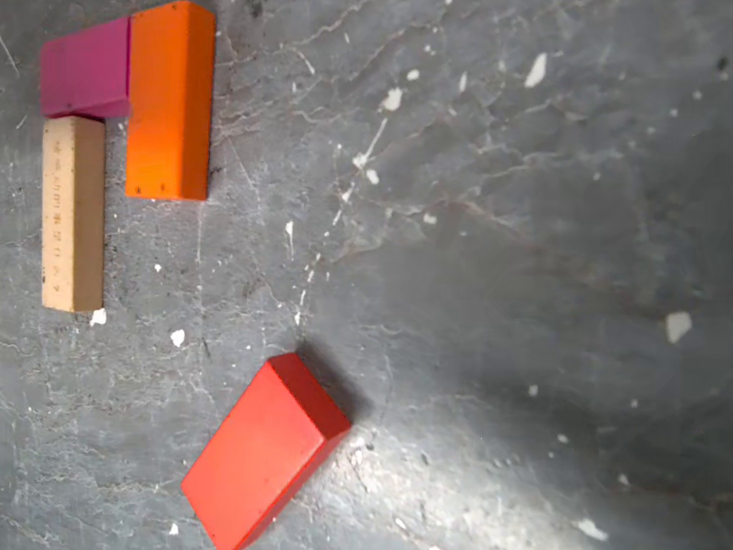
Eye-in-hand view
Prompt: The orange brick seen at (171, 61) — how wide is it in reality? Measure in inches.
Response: Probably around 1 in.

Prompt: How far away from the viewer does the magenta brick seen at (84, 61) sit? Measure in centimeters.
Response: 20 cm.

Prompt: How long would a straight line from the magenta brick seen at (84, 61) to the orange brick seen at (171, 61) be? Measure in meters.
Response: I get 0.05 m.

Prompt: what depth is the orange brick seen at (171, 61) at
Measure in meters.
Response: Close to 0.17 m.

